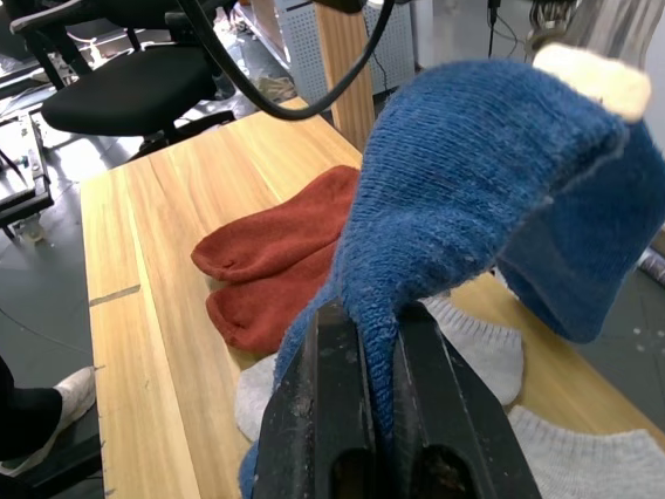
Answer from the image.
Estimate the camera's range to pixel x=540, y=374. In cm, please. approx. 27.8cm
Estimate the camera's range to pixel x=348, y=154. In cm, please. approx. 47.2cm
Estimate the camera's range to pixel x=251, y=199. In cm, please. approx. 44.4cm
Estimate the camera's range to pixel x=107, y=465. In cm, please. approx. 27.4cm
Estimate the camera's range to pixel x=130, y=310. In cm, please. approx. 36.4cm
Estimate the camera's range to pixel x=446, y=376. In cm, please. approx. 6.6cm
